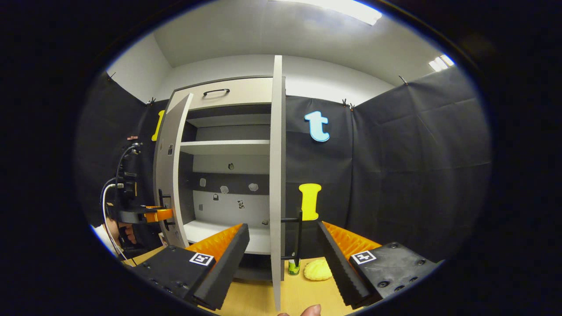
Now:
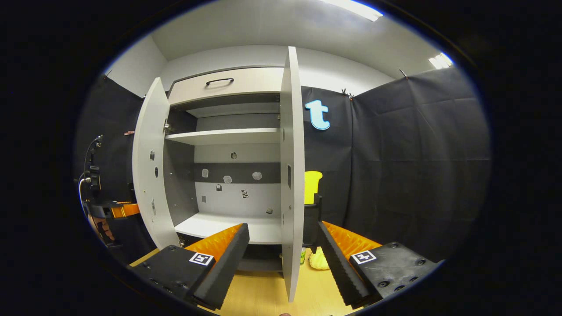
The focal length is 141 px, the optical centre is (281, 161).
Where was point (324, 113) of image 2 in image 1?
[323, 124]
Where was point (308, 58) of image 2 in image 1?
[309, 68]
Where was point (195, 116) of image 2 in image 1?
[195, 126]
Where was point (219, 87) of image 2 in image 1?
[216, 98]
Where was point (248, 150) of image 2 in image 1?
[245, 161]
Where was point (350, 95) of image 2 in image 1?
[350, 105]
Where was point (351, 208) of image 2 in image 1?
[351, 220]
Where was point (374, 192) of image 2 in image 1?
[375, 203]
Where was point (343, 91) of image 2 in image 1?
[344, 101]
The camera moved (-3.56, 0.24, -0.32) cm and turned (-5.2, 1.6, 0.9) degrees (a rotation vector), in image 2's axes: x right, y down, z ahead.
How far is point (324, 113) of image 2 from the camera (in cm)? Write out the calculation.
In image 1: (323, 124)
Lens distortion: too large to triangulate
Estimated depth ≈ 96.1 cm
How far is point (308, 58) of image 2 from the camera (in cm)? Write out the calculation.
In image 1: (309, 68)
Lens distortion: too large to triangulate
Estimated depth ≈ 102.5 cm
